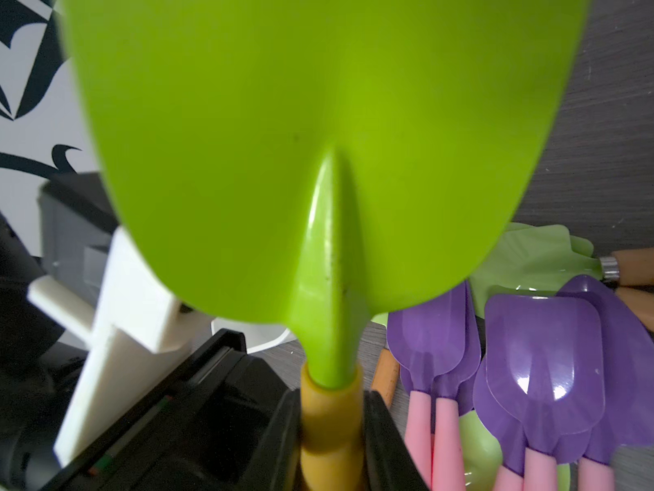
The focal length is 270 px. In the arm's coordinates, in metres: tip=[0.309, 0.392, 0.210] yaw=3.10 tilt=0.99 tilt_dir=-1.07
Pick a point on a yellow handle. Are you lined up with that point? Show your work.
Yellow handle: at (323, 451)
Going straight down, the gripper lands at: (470, 373)
Offset right in the image: about 0.013 m (measured in the arm's xy plane; from this camera angle, the point appears left of the landing spot)
Offset up in the image: about -0.005 m
Image right, in the arm's axes = (cos(yaw), sin(yaw)) = (cos(3.10), sin(3.10)) = (-0.999, 0.042)
Image up, in the arm's axes = (-sin(yaw), cos(yaw)) = (-0.042, -0.999)
Move = offset right * image right + offset up * image up = 0.013 * (-0.999, 0.042) + (-0.005) * (-0.042, -0.999) = (-0.013, 0.006) m
Target = tip + move = (0.309, 0.392) + (-0.013, 0.006) = (0.296, 0.398) m
Length of the move = sqrt((-0.013)^2 + 0.006^2) = 0.014 m
Lined up (within 0.02 m)? 0.014 < 0.02, so yes
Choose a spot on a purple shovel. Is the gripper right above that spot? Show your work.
Purple shovel: at (544, 352)
Going straight down, the gripper lands at: (470, 373)
Offset right in the image: about 0.052 m
Offset up in the image: about 0.016 m
Image right, in the arm's axes = (cos(yaw), sin(yaw)) = (cos(3.10), sin(3.10)) = (-0.999, 0.042)
Image up, in the arm's axes = (-sin(yaw), cos(yaw)) = (-0.042, -0.999)
Move = offset right * image right + offset up * image up = 0.052 * (-0.999, 0.042) + 0.016 * (-0.042, -0.999) = (-0.053, -0.014) m
Target = tip + move = (0.309, 0.392) + (-0.053, -0.014) = (0.256, 0.378) m
Length of the move = sqrt((-0.053)^2 + (-0.014)^2) = 0.055 m
Lined up (within 0.02 m)? 0.055 >= 0.02, so no
